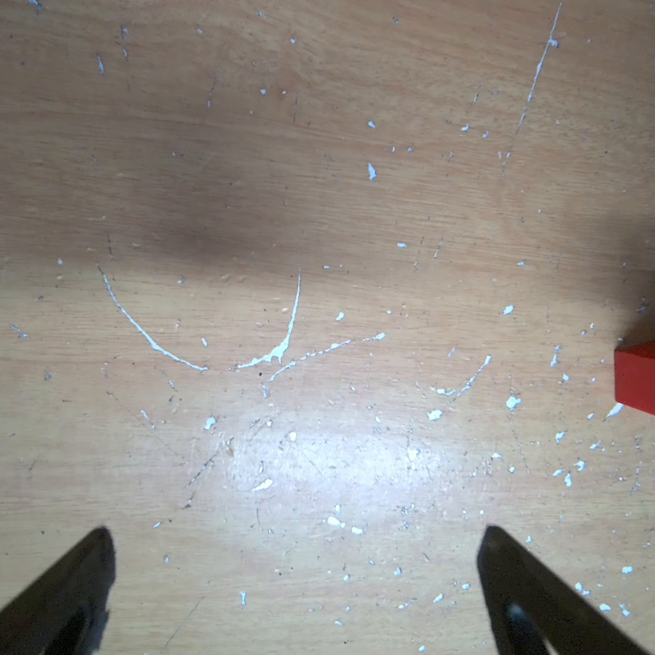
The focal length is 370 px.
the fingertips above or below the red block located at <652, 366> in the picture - below
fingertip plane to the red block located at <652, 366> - 12.1cm
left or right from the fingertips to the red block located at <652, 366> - right
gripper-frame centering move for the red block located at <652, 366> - right by 21.5cm and down by 2.6cm
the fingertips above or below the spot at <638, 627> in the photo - above
